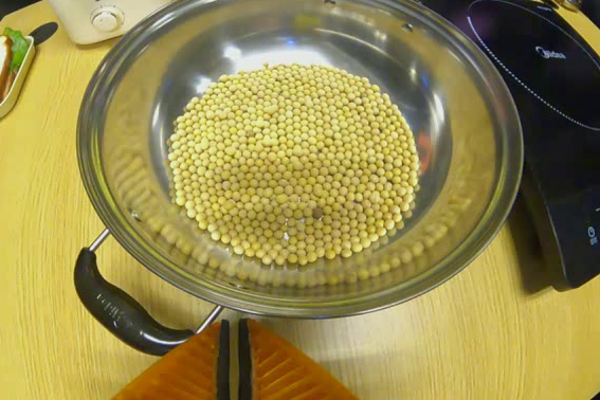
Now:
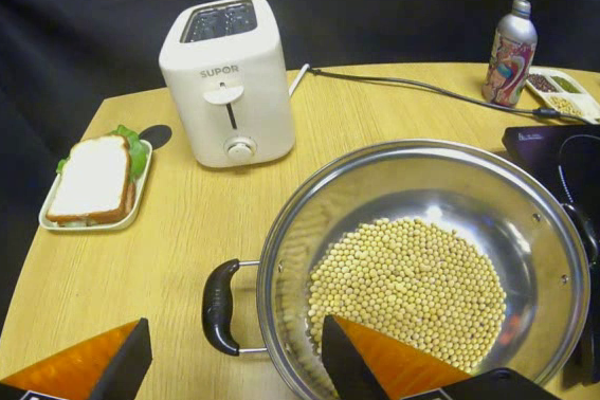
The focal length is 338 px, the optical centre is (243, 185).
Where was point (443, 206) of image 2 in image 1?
[321, 47]
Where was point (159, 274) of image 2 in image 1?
[29, 151]
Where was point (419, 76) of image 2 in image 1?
out of view
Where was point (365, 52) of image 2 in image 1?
out of view
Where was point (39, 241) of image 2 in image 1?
out of view
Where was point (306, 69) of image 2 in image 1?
out of view
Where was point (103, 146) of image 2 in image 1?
out of view
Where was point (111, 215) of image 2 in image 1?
out of view
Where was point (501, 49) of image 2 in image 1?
out of view
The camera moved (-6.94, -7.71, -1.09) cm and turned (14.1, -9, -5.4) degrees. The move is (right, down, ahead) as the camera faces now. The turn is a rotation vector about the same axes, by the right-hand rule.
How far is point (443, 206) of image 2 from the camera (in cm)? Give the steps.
Match in image 1: (321, 47)
Lens distortion: too large to triangulate
Depth by eye ≈ 26.7 cm
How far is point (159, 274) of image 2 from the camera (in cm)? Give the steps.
Match in image 1: (29, 151)
Lens distortion: too large to triangulate
Depth by eye ≈ 30.1 cm
